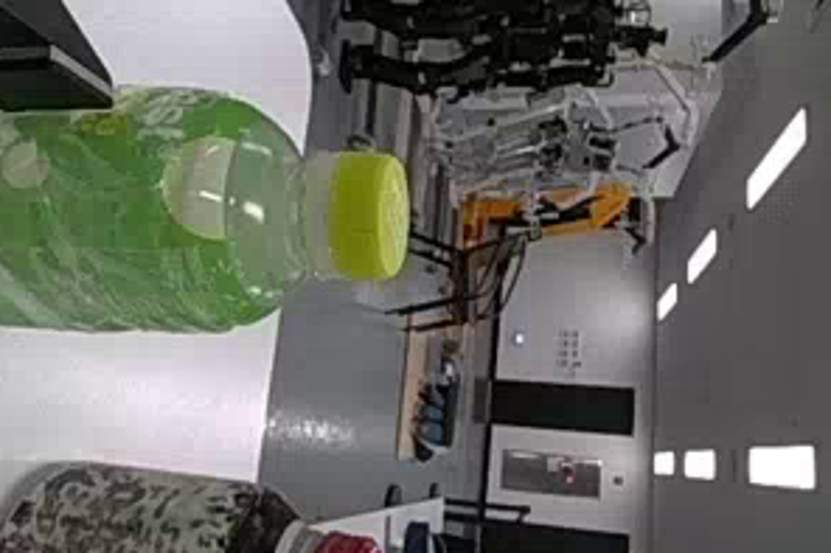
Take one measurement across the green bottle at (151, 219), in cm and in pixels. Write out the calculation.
Actual span ≈ 5.5 cm
Endpoints: (151, 91), (151, 329)
Apparent span = 329 - 91 = 238 px
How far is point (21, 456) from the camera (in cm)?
22.5
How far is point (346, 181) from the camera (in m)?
0.143
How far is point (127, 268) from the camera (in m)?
0.133
